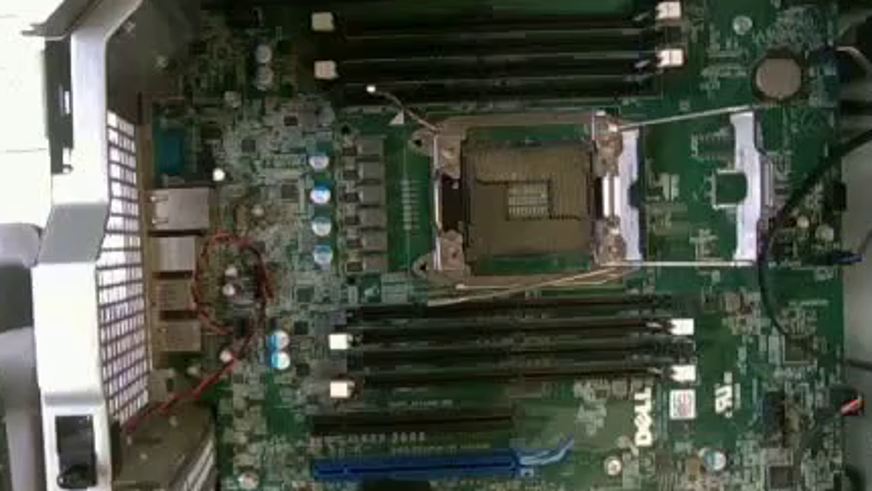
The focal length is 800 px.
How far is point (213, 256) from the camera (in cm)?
36.1
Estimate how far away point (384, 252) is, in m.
0.359
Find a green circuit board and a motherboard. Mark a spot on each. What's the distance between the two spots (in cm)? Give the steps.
Green circuit board: pixel (252, 122), depth: about 36.0 cm
Motherboard: pixel (455, 240), depth: about 35.8 cm
Difference in the image plane: about 10.5 cm
Depth difference = 36.0 - 35.8 = 0.2 cm
Total distance = sqrt(difference in the image plane^2 + depth difference^2) = sqrt(10.5^2 + 0.2^2) = 10.5 cm
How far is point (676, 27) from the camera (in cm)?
34.1
